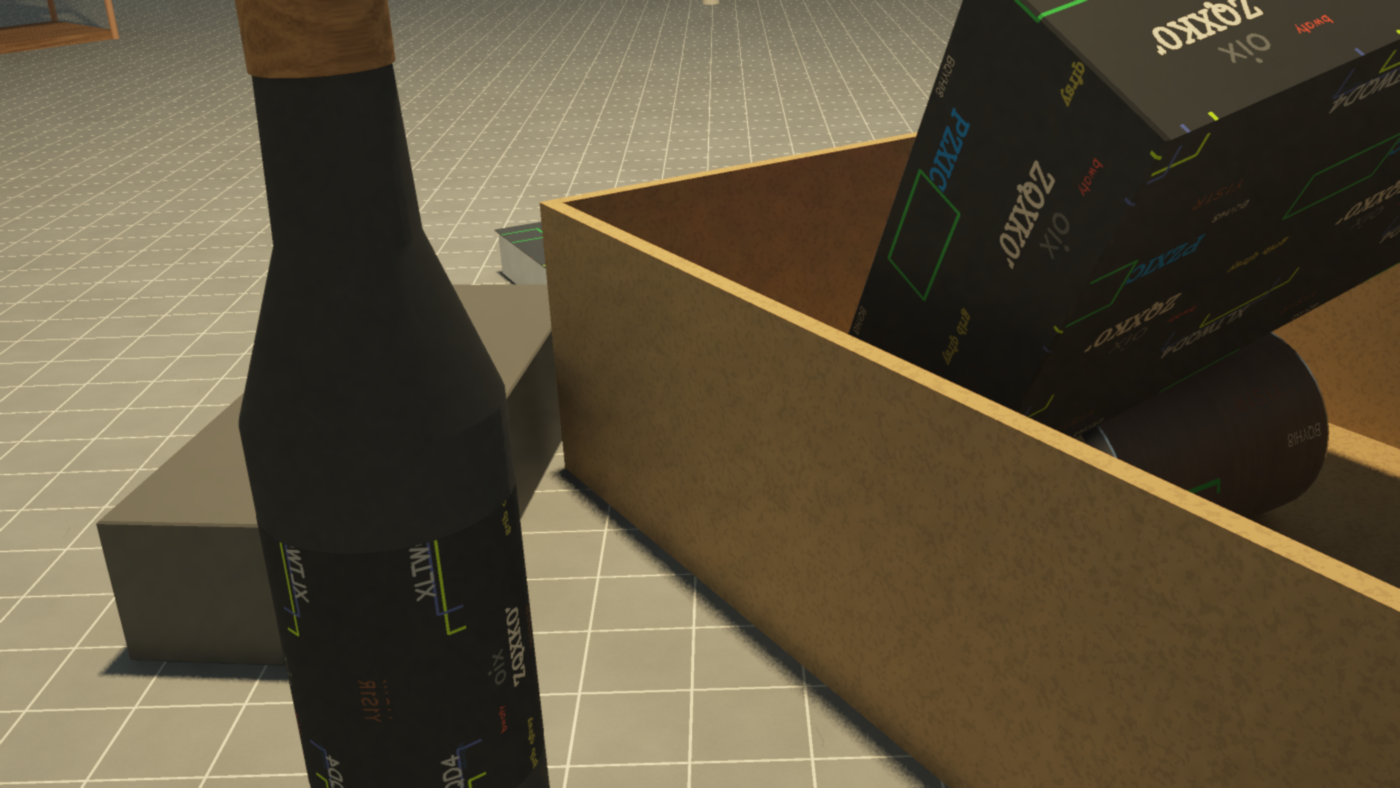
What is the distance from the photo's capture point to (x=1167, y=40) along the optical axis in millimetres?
305

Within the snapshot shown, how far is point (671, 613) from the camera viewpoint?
1.550 feet

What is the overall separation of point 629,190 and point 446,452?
0.932 feet

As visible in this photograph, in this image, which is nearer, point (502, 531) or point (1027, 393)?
point (502, 531)

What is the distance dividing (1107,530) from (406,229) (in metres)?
0.17

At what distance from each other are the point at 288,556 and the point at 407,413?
0.04 m

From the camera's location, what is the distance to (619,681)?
0.44 m

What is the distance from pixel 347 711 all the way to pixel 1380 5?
0.30 metres

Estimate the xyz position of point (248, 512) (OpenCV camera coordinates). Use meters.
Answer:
(-0.150, 0.039, 0.440)

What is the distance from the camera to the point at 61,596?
50.4 cm

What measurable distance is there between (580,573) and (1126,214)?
26.5 centimetres

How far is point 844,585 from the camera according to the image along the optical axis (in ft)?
1.32

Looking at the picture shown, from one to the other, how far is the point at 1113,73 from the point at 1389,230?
0.21 metres

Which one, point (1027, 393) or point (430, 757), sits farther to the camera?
point (1027, 393)

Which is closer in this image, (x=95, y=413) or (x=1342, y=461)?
(x=1342, y=461)

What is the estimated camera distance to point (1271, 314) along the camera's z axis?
44.7cm

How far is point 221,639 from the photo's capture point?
1.481ft

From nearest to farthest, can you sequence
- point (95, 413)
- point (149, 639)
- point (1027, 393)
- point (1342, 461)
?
point (1027, 393), point (149, 639), point (1342, 461), point (95, 413)

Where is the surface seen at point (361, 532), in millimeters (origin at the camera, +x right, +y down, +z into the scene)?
(-73, 30, 285)

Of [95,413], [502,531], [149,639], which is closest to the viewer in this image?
[502,531]

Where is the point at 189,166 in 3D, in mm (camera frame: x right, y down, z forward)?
(-461, -205, 1199)

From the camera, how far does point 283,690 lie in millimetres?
440

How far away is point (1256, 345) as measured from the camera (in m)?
0.48
